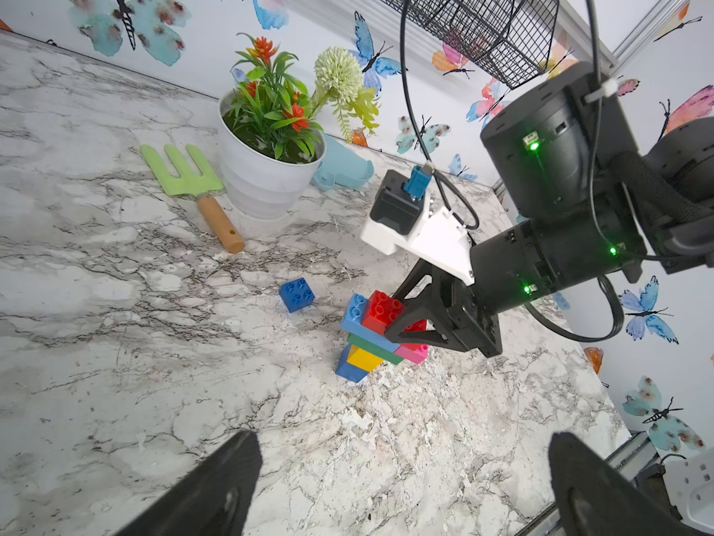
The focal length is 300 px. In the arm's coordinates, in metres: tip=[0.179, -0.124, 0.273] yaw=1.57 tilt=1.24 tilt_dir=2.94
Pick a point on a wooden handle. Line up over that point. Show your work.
Wooden handle: at (220, 224)
Spot straight below the gripper: (249, 511)
Error right in the image ≈ -0.122 m
Error up in the image ≈ 0.264 m
Image right, in the arm's axes = (cos(yaw), sin(yaw)) = (cos(1.57), sin(1.57)) = (0.001, 1.000)
Image up, in the arm's axes = (-sin(yaw), cos(yaw)) = (-1.000, 0.001)
Move = error right × image right + error up × image up = -0.122 × (0.001, 1.000) + 0.264 × (-1.000, 0.001) = (-0.264, -0.122) m
Target = tip + move = (0.179, -0.124) + (-0.264, -0.122) = (-0.085, -0.246) m
Distance to move = √((-0.264)² + (-0.122)²) = 0.291 m
Lined up before the move (within 0.02 m)? 0.291 ≥ 0.02, so no
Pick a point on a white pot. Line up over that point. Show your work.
White pot: at (265, 183)
Spot straight below the gripper: (249, 511)
Error right in the image ≈ -0.090 m, after correcting for the viewing angle (in raw pixels, the point is right of the landing spot)
Error up in the image ≈ 0.299 m
Image right, in the arm's axes = (cos(yaw), sin(yaw)) = (cos(1.57), sin(1.57)) = (0.001, 1.000)
Image up, in the arm's axes = (-sin(yaw), cos(yaw)) = (-1.000, 0.001)
Move = error right × image right + error up × image up = -0.090 × (0.001, 1.000) + 0.299 × (-1.000, 0.001) = (-0.299, -0.090) m
Target = tip + move = (0.179, -0.124) + (-0.299, -0.090) = (-0.120, -0.214) m
Distance to move = √((-0.299)² + (-0.090)²) = 0.312 m
Lined up before the move (within 0.02 m)? 0.312 ≥ 0.02, so no
